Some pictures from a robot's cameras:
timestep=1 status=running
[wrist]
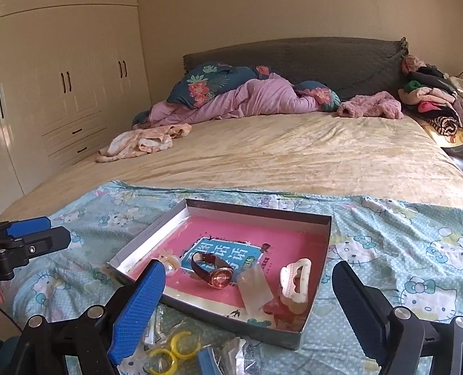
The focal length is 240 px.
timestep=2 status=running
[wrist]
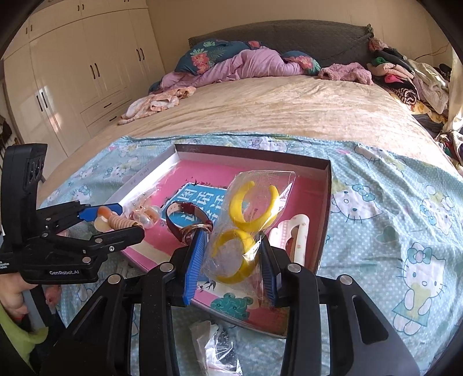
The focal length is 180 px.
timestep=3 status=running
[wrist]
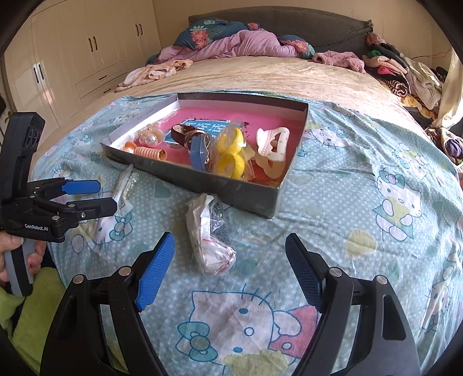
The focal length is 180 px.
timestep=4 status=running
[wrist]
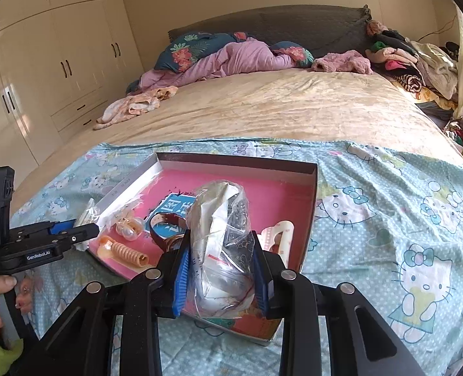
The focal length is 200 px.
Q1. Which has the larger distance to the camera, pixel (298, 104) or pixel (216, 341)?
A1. pixel (298, 104)

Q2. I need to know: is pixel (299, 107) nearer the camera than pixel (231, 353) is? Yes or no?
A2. no

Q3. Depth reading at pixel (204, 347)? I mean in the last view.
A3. roughly 14.0 cm

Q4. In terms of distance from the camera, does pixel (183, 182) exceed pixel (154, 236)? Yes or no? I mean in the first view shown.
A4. yes

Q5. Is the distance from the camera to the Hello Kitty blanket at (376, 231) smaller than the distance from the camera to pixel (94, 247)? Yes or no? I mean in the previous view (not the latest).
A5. yes

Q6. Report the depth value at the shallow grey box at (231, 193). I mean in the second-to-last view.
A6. roughly 16.0 cm

